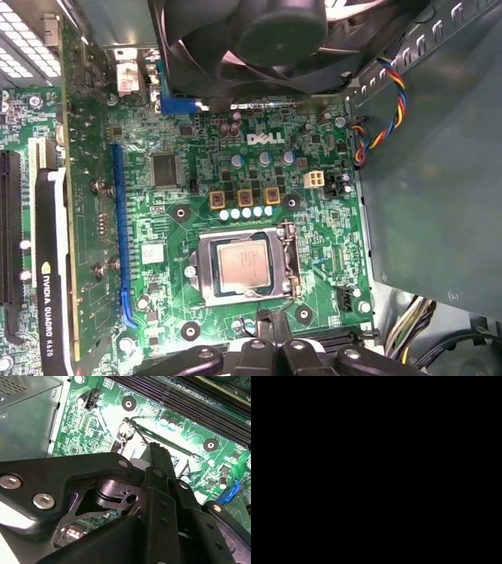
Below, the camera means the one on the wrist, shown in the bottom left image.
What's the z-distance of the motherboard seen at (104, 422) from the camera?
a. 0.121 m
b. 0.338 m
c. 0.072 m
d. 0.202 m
d
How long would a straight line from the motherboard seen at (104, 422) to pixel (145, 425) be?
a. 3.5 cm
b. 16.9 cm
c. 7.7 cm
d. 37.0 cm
a
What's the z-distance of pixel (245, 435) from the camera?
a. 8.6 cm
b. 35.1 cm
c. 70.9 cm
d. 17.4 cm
d
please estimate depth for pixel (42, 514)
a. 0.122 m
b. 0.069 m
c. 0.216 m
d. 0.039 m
b
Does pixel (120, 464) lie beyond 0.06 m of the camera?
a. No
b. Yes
b
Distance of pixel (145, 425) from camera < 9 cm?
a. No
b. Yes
a
